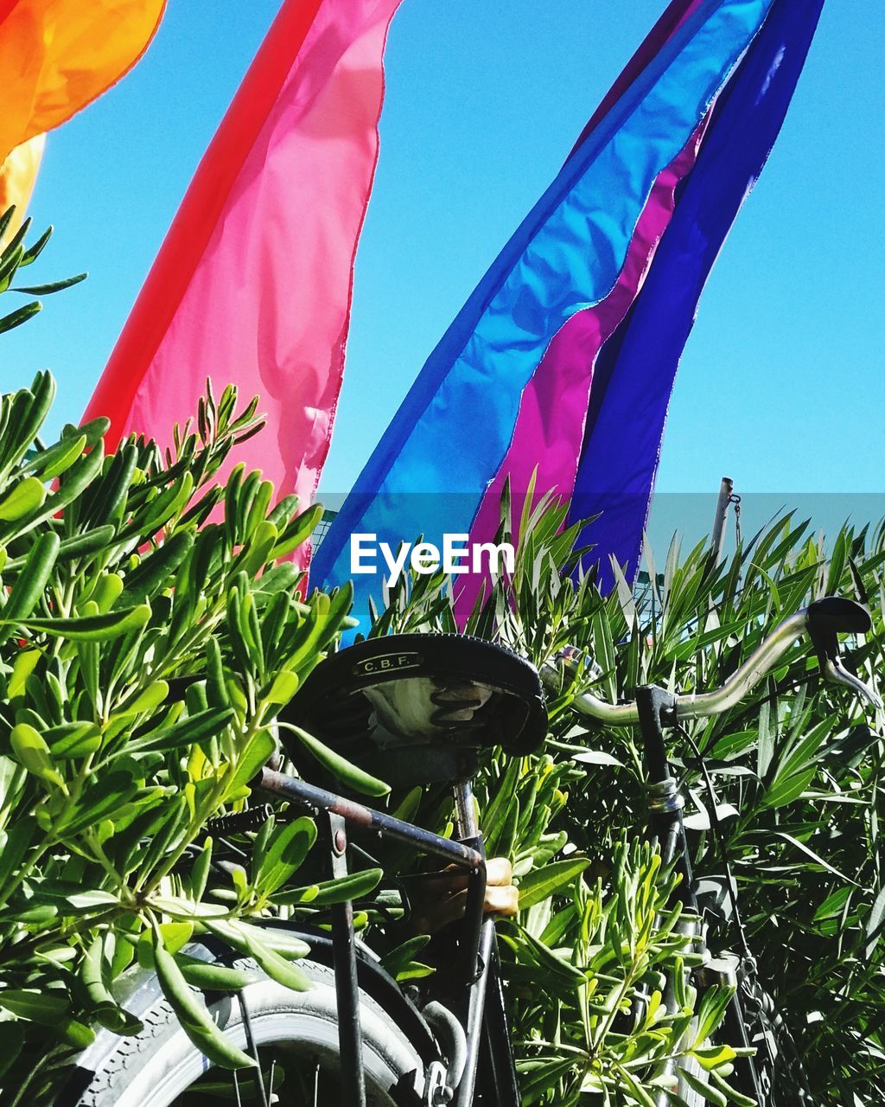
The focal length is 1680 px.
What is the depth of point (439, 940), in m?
1.477
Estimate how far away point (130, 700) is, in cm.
103.6
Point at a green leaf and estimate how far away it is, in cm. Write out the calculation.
Position in the image: (90, 624)
Edge pixels: (0, 623), (146, 621)
Apparent size = √((146 - 0)² + (623 - 621)²) = 146 px
Physical size ≈ 8.7 cm
Depth = focal length · physical size / apparent size = 1680 · 8.7 / 146 = 100.1 cm
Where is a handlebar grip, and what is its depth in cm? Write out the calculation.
Position in the image: (834, 623)
Edge pixels: (812, 641), (860, 604)
Apparent size = √((860 - 812)² + (641 - 604)²) = 61 px
Physical size ≈ 6.3 cm
Depth = focal length · physical size / apparent size = 1680 · 6.3 / 61 = 173.5 cm
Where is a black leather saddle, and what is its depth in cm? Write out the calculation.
Position in the image: (423, 706)
Edge pixels: (288, 706), (542, 703)
Apparent size = √((542 - 288)² + (706 - 703)²) = 254 px
Physical size ≈ 21.2 cm
Depth = focal length · physical size / apparent size = 1680 · 21.2 / 254 = 140.2 cm
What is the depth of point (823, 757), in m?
2.049
